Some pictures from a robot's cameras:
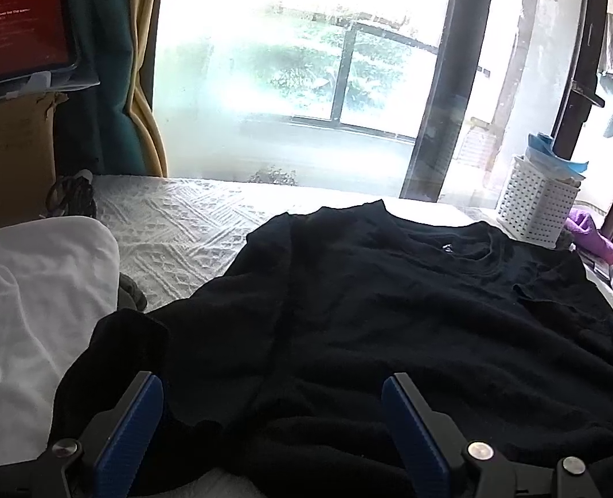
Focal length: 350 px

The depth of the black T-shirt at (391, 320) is 268 millimetres.
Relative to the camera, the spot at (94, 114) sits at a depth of 325 millimetres.
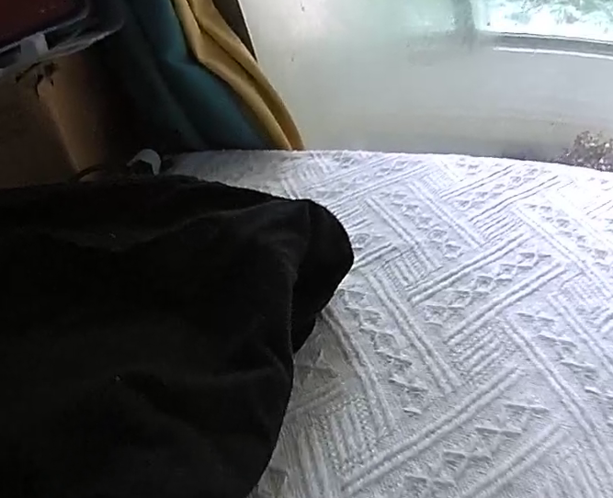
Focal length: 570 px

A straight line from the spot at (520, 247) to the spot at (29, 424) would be 266 millimetres long.
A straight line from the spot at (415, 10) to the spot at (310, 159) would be 154 millimetres long.
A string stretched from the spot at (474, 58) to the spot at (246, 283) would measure 330 millimetres.
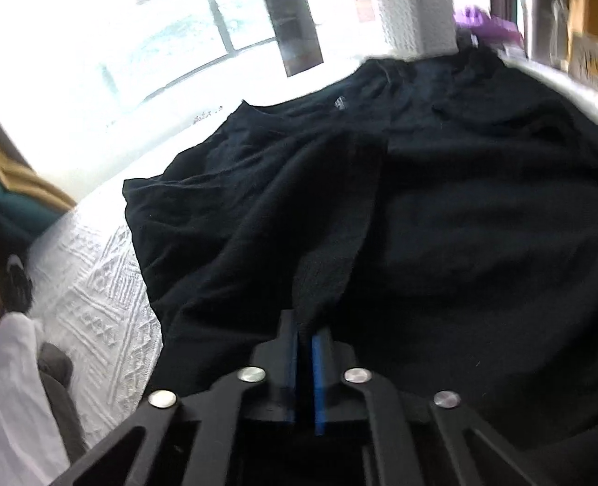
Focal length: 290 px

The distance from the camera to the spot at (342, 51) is 447 millimetres.
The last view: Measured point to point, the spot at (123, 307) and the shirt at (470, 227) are 229 millimetres apart.
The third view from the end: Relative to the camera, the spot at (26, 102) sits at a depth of 211 millimetres.
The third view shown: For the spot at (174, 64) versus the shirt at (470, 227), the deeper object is the spot at (174, 64).
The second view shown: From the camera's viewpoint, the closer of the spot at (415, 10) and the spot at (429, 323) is the spot at (429, 323).
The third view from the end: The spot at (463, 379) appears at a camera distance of 220 millimetres.
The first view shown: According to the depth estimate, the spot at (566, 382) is 240 millimetres from the camera.
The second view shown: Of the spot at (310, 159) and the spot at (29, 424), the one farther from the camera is the spot at (310, 159).
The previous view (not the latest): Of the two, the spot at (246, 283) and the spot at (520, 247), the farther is the spot at (520, 247).
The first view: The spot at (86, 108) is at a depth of 317 millimetres.
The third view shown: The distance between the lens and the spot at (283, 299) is 135 millimetres.
